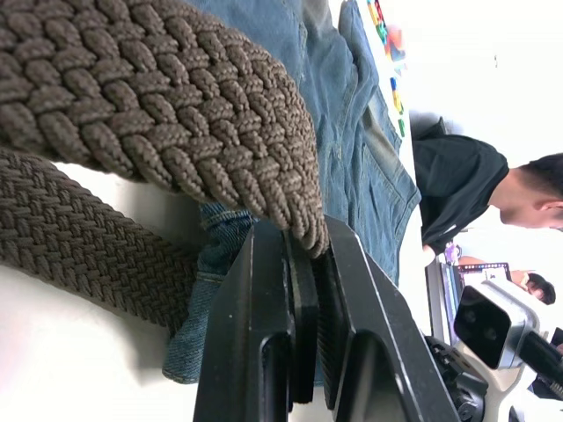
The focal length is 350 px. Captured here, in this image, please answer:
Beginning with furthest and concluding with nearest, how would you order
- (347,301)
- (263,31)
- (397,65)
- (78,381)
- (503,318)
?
(397,65), (263,31), (503,318), (78,381), (347,301)

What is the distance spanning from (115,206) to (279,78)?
0.329ft

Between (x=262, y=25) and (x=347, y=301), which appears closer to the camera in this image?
(x=347, y=301)

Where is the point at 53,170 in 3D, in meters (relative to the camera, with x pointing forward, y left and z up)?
(0.113, 0.074, 0.013)

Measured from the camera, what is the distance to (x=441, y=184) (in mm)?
953

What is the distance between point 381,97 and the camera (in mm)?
511

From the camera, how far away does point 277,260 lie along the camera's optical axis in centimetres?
6.8

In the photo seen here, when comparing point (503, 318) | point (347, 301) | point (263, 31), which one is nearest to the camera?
point (347, 301)

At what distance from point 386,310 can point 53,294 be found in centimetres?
11.2

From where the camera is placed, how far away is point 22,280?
111 millimetres

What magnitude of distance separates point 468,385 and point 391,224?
10.69 inches

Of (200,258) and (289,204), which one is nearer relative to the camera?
(289,204)

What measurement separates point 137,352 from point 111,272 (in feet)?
0.125

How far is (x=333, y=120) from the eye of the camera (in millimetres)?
338

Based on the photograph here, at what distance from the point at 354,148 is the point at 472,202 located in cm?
79.9

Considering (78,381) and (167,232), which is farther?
(167,232)

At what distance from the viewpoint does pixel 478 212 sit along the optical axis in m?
1.053

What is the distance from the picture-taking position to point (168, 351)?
0.472ft

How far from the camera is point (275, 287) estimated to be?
63 mm

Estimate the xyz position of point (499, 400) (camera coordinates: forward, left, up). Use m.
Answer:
(0.207, -0.134, -0.115)

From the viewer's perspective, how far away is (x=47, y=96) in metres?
0.051

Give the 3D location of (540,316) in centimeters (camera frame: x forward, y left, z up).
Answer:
(20.6, -15.9, -6.5)

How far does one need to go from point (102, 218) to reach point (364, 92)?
34.1 centimetres
